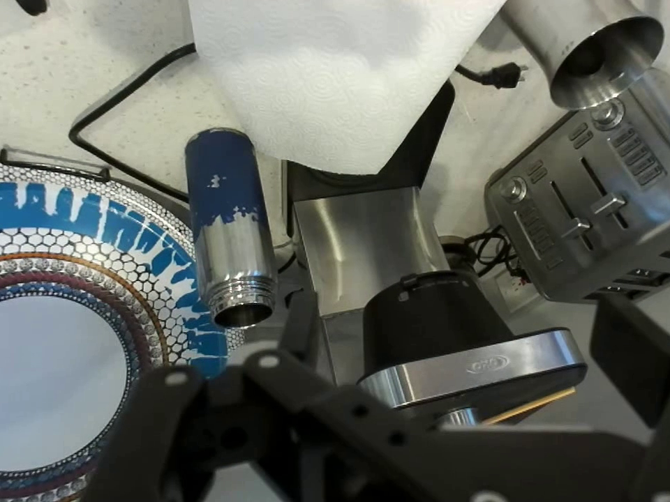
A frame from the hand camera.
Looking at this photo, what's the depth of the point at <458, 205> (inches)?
Roughly 30.7in
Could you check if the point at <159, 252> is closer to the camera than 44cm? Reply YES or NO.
NO
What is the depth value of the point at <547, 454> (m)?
Roughly 0.087m
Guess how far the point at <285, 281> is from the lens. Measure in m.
Roughly 0.789m
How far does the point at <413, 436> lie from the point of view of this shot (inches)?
Roughly 3.3in
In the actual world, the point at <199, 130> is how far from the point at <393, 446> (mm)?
Roughly 501mm
